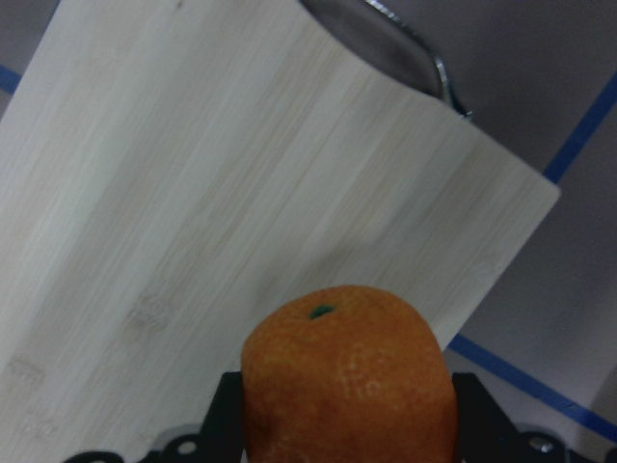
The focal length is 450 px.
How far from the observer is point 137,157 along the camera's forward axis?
0.19m

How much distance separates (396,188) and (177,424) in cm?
15.2

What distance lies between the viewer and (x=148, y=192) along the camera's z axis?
0.19 m

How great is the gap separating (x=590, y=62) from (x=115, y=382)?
290 mm

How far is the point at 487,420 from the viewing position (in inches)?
4.72

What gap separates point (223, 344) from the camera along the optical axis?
20.5 centimetres

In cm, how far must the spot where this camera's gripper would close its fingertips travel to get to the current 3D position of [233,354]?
6.6

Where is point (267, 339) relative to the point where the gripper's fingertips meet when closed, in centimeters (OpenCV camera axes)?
(-2.6, -2.5, -2.1)

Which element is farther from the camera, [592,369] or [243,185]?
[592,369]

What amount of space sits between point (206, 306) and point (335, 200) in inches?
2.96

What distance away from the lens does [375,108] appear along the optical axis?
0.19 meters

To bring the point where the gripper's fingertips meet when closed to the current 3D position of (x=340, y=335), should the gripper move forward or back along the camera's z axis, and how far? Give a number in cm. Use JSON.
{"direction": "back", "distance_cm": 3.1}

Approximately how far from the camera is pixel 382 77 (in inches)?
7.23

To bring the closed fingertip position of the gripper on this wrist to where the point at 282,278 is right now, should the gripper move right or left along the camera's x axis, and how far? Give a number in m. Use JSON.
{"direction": "left", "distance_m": 0.025}

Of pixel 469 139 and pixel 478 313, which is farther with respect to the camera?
pixel 478 313

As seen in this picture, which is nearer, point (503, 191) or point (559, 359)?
point (503, 191)

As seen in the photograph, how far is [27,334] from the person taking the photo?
0.658ft

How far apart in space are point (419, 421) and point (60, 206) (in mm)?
166

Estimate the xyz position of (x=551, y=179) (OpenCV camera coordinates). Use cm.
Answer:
(13.2, -2.8, 24.6)

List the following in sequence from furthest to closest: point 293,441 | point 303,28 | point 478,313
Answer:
point 478,313
point 303,28
point 293,441

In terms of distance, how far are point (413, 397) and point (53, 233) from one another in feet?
0.54

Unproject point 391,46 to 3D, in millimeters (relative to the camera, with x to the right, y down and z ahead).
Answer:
(40, -92, 223)

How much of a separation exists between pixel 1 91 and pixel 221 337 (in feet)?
0.49

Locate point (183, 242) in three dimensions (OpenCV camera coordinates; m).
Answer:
(-0.056, 0.005, 0.195)

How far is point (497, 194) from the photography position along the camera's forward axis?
0.20 m

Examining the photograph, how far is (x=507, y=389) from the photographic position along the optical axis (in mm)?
271

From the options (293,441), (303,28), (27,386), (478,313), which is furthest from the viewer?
(478,313)
